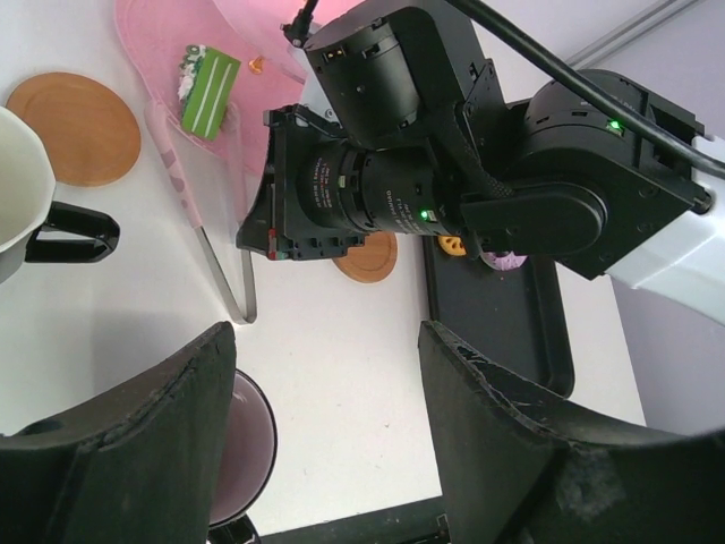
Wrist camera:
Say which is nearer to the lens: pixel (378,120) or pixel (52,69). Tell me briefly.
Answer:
Pixel (378,120) is nearer the lens.
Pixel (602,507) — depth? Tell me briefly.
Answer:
It's about 5.7 cm away.
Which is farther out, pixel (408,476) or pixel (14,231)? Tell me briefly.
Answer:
Pixel (408,476).
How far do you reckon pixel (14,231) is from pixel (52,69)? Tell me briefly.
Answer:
Roughly 14.7 cm.
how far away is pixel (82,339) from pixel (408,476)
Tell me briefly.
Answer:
That's roughly 30.4 cm.
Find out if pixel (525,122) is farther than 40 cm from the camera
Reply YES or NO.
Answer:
NO.
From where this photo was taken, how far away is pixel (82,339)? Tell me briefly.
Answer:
Maybe 31.4 cm.
